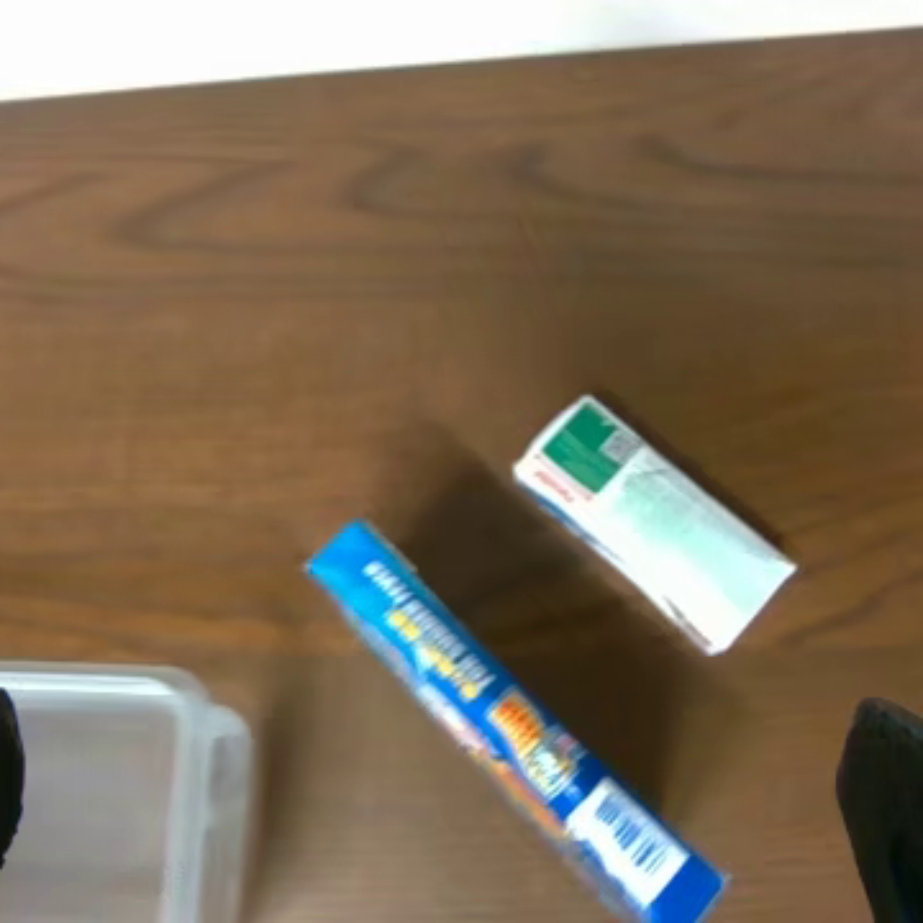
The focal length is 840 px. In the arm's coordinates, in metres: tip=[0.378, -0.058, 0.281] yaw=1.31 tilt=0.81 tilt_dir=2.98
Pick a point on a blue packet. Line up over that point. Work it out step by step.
Blue packet: at (498, 719)
Spot straight below the gripper: (492, 777)
Gap right in the picture ≈ 0.004 m
Gap up in the picture ≈ 0.018 m
Picture right, in the arm's axes = (cos(yaw), sin(yaw)) = (cos(1.31), sin(1.31)) = (0.258, 0.966)
Picture up, in the arm's axes = (-sin(yaw), cos(yaw)) = (-0.966, 0.258)
Move = gap right × picture right + gap up × picture up = 0.004 × (0.258, 0.966) + 0.018 × (-0.966, 0.258) = (-0.016, 0.009) m
Goal = tip + move = (0.378, -0.058) + (-0.016, 0.009) = (0.362, -0.049) m
Length of the move = √((-0.016)² + 0.009²) = 0.018 m
Lined up already (within 0.02 m)? 0.018 < 0.02, so yes
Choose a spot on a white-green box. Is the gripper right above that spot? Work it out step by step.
White-green box: at (657, 521)
Spot straight below the gripper: (492, 777)
Gap right in the picture ≈ 0.072 m
Gap up in the picture ≈ 0.105 m
Picture right, in the arm's axes = (cos(yaw), sin(yaw)) = (cos(1.31), sin(1.31)) = (0.258, 0.966)
Picture up, in the arm's axes = (-sin(yaw), cos(yaw)) = (-0.966, 0.258)
Move = gap right × picture right + gap up × picture up = 0.072 × (0.258, 0.966) + 0.105 × (-0.966, 0.258) = (-0.083, 0.097) m
Goal = tip + move = (0.378, -0.058) + (-0.083, 0.097) = (0.295, 0.039) m
Length of the move = √((-0.083)² + 0.097²) = 0.128 m
Lined up (within 0.02 m)? 0.128 ≥ 0.02, so no
